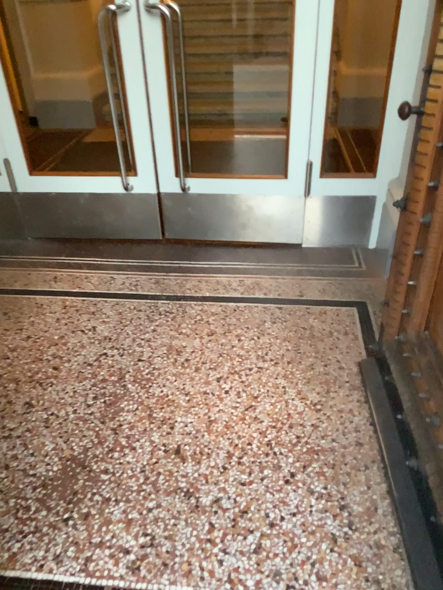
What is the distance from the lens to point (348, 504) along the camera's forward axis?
1.50 meters

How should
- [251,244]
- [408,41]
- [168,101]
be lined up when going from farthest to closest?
[251,244] > [168,101] > [408,41]

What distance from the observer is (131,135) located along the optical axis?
8.68 ft

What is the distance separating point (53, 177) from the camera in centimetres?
282

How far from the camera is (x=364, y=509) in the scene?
148cm

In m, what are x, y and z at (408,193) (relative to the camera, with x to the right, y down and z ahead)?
(0.57, -0.29, 1.49)

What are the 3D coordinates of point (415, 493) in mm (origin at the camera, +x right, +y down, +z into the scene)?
(575, 605, 1437)

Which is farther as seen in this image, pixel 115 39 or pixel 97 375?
pixel 115 39

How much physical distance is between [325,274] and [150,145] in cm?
120

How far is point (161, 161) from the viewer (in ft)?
8.95

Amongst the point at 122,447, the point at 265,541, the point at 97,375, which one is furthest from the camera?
the point at 97,375

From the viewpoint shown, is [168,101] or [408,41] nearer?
[408,41]

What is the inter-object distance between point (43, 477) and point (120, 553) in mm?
397

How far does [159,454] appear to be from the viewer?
169 cm

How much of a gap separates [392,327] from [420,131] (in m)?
0.63

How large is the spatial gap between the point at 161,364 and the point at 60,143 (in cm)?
346

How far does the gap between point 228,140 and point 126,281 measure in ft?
8.09

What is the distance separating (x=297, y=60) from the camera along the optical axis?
236 centimetres

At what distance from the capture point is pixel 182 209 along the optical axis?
2883 millimetres

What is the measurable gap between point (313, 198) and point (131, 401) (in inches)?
60.1

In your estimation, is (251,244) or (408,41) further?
(251,244)

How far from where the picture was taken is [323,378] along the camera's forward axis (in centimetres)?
197

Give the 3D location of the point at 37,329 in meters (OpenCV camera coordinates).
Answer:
(-0.87, 0.19, 2.30)
